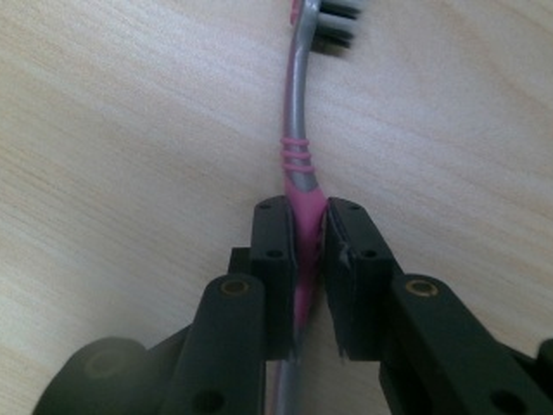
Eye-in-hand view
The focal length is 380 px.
### Where in the image can you see the table? Don't guess: give "not visible" if it isn't shown.
(80, 130)

### Estimate how far the spot at pixel (137, 135) lies from the spot at pixel (467, 232) in the physical scene. Spell it out.
ten centimetres

### Estimate how far the toothbrush at (301, 147) lies from the spot at pixel (455, 251) in the physical scene. Spell it out. Don't guess: give "not visible" if it isn't shown.
six centimetres

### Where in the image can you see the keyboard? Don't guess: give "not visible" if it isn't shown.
not visible

### Measure how far the spot at pixel (102, 191) and the spot at pixel (56, 357) are from each other. Spell it out.
six centimetres

